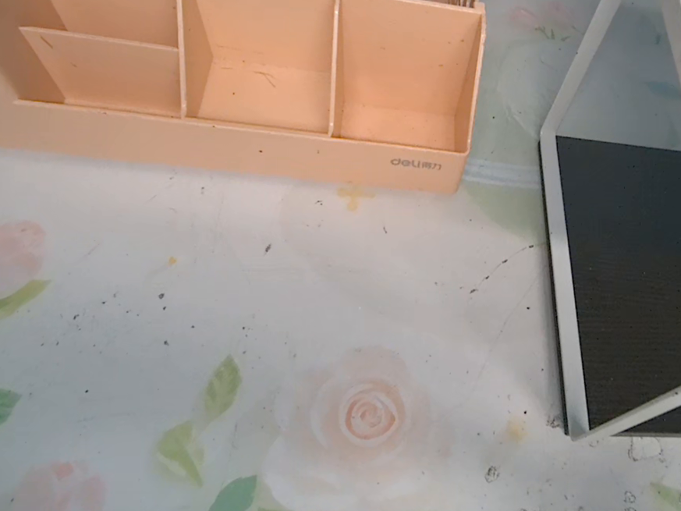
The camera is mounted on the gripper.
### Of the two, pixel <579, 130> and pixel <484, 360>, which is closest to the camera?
pixel <484, 360>

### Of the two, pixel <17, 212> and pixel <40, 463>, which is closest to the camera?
pixel <40, 463>

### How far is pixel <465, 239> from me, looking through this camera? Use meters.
about 0.330 metres

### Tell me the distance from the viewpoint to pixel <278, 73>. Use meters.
about 0.342 metres

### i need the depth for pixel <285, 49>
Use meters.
about 0.330 metres

